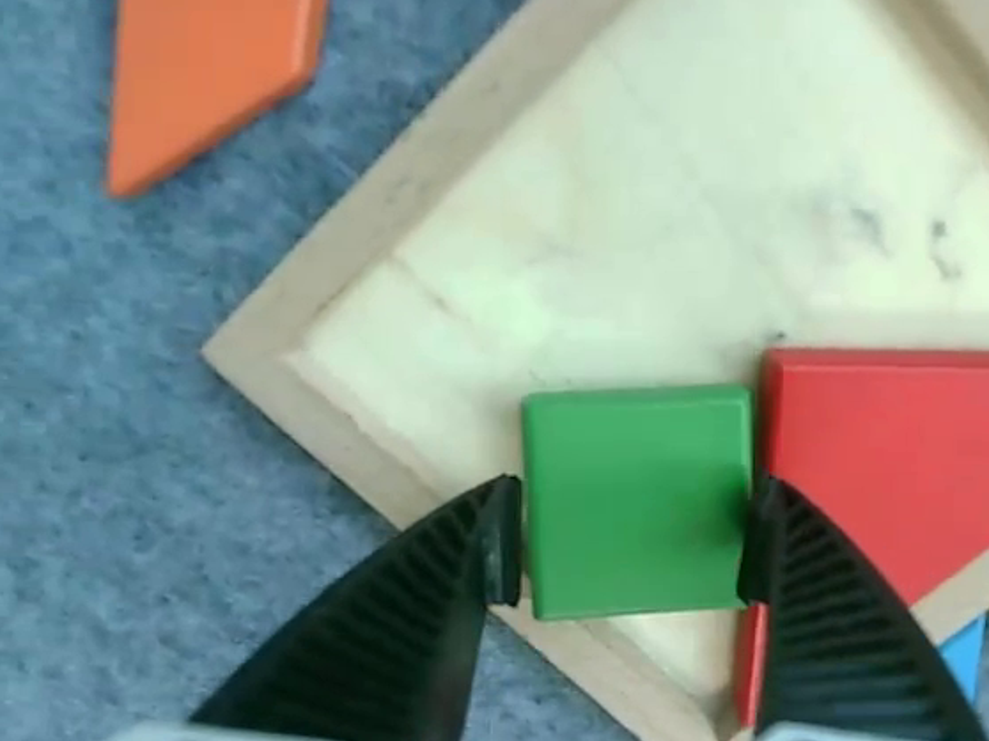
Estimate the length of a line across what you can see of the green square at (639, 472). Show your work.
Real span ≈ 3.5 cm
Edge pixels: (636, 388), (646, 611)
Apparent span = √((646 - 636)² + (611 - 388)²) = 223 px
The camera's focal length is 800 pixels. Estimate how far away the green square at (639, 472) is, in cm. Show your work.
Depth = focal length · real span / apparent span = 800 · 3.5 / 223 = 12.6 cm
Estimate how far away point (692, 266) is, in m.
0.121
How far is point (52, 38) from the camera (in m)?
0.112
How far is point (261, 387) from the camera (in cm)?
11.9
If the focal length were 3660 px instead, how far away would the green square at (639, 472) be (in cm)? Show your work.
Depth = focal length · real span / apparent span = 3660 · 3.5 / 223 = 57.4 cm
